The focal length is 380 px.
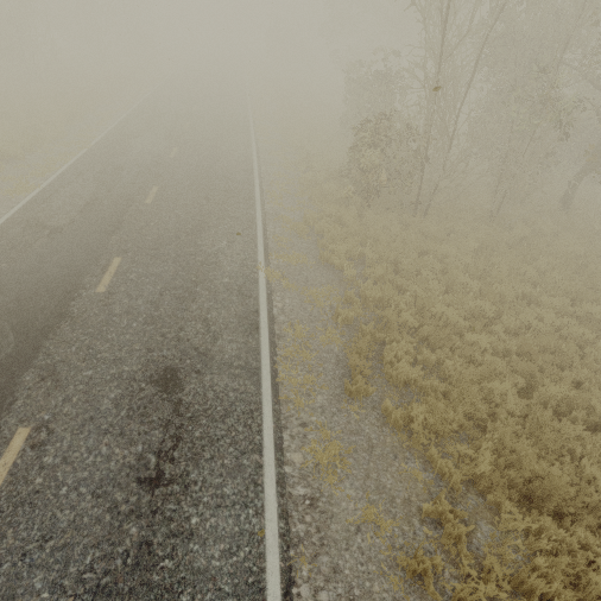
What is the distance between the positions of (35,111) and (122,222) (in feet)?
47.6

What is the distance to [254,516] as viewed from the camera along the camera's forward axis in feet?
16.7

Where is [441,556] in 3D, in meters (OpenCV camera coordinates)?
(1.90, 3.48, 5.21)

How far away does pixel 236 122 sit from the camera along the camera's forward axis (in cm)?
2304

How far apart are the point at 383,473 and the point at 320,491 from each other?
1093mm

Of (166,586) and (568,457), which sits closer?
(166,586)

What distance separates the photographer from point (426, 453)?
20.9 feet

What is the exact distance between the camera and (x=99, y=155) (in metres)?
15.5

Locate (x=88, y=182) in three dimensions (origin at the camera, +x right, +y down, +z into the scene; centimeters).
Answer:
(-744, -414, 1308)

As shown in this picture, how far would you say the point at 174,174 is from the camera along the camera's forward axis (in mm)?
14631

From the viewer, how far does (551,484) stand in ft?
19.5

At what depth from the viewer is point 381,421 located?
22.6 ft

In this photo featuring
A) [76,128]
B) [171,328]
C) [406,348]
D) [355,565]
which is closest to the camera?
[355,565]

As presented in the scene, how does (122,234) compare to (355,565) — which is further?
(122,234)

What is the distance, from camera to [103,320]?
298 inches

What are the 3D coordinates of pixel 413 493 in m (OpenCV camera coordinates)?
(1.73, 2.96, 5.88)

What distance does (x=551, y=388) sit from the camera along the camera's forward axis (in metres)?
7.67

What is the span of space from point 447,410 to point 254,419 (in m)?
3.38

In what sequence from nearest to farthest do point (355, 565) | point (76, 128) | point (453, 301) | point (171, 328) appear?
point (355, 565), point (171, 328), point (453, 301), point (76, 128)

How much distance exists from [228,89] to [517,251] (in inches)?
1124

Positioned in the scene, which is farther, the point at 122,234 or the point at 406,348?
the point at 122,234
